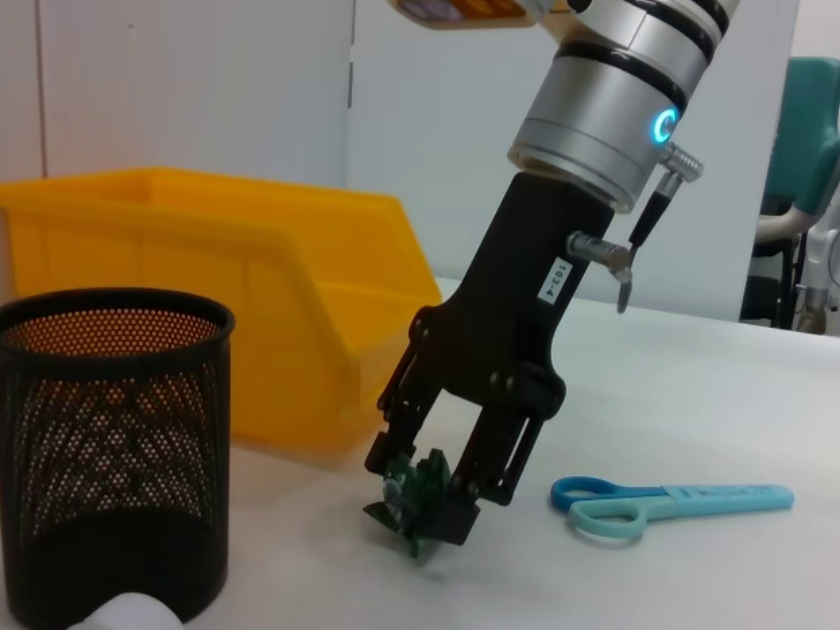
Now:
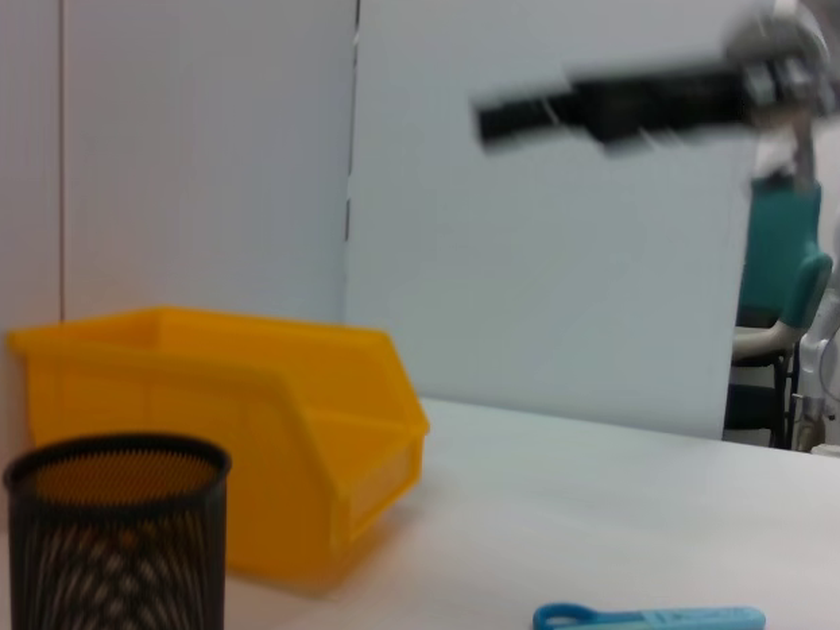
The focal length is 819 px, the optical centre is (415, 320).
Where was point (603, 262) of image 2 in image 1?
hidden
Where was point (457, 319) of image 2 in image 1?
[467, 193]
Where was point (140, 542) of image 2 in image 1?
[131, 401]
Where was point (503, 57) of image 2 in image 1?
out of view
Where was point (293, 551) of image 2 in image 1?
[299, 420]
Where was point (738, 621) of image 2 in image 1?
[765, 499]
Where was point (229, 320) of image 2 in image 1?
[227, 181]
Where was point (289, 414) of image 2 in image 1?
[295, 276]
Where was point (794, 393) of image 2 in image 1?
[798, 283]
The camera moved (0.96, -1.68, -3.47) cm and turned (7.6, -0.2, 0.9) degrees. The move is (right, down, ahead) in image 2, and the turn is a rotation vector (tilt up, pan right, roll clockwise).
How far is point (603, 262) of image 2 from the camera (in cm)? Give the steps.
In image 1: hidden, so can't triangulate
Depth by eye ~ 80.6 cm
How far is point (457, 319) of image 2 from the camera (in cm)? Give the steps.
In image 1: (467, 193)
Lens distortion: small
With the camera's turn undone = (467, 193) rotated by (-7.6, 0.2, -0.9) degrees = (468, 302)
Parallax in y = 302 - 319 = -17 px
Pixels from centre = 302 - 320 = -18 px
Depth = (focal length * move down - pixels from centre * move ahead) / parallax = (819 * (-1.68) - (-18) * (-3.47)) / (-17) = (-1375.92 - 62.46) / (-17) = -1438.38 / (-17) = 84.6 cm
